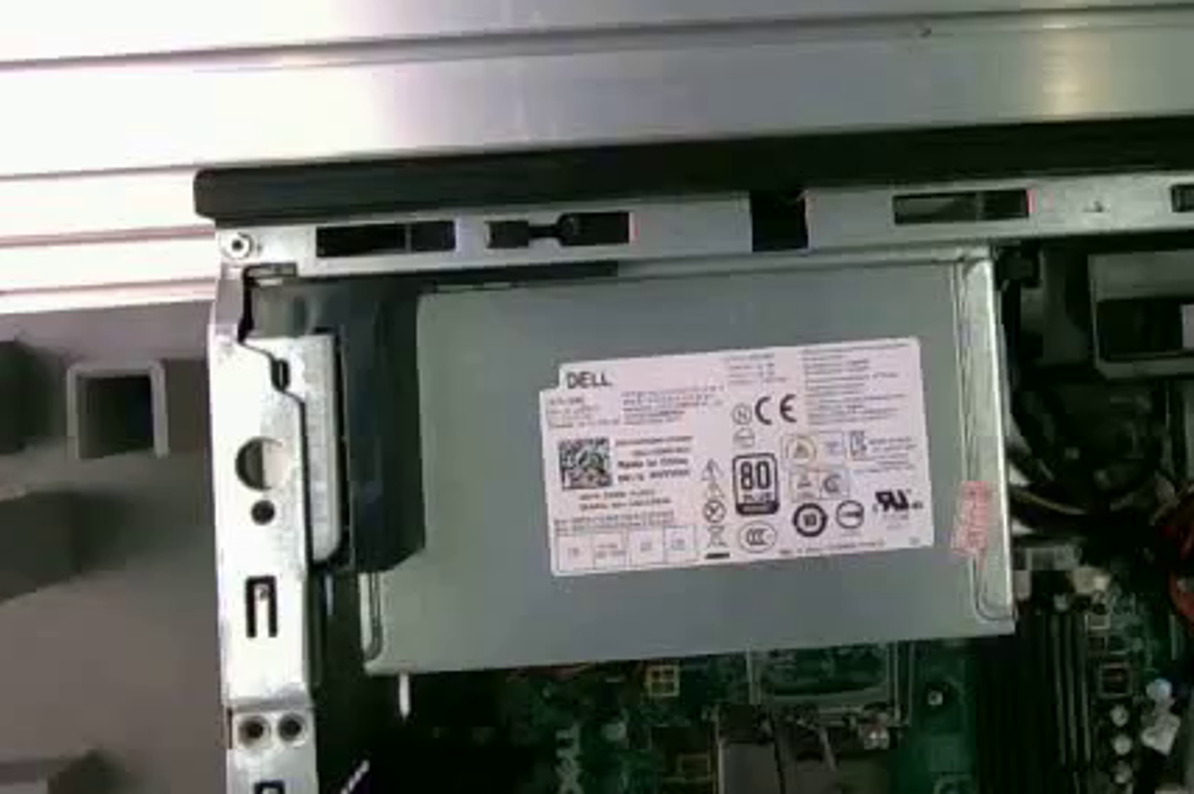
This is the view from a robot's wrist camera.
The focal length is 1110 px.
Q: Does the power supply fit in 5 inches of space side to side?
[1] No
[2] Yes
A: [2] Yes
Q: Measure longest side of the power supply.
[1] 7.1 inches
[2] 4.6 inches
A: [2] 4.6 inches
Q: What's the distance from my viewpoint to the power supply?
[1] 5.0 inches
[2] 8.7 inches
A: [2] 8.7 inches
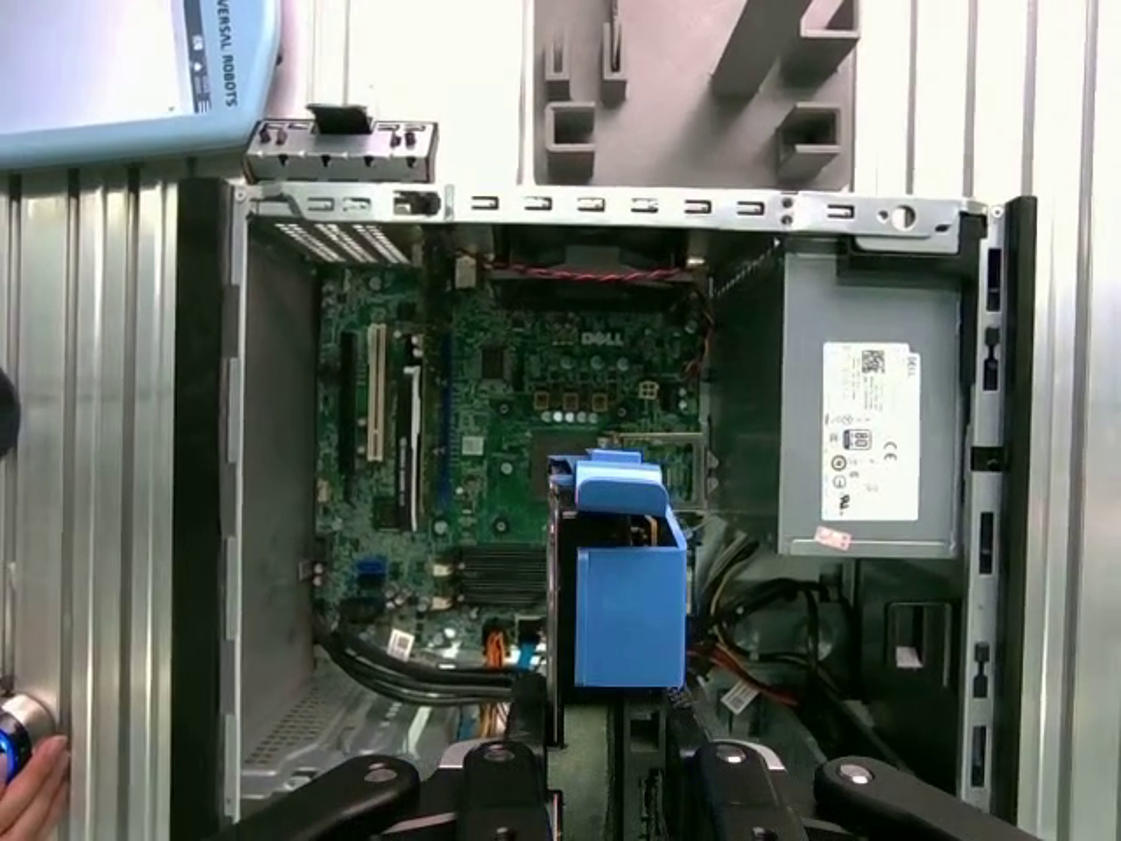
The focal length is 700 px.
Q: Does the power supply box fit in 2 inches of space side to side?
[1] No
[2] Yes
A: [1] No
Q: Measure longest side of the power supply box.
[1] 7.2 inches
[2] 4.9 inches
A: [2] 4.9 inches
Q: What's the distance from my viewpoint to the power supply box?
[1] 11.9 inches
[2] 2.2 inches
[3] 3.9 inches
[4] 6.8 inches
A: [1] 11.9 inches
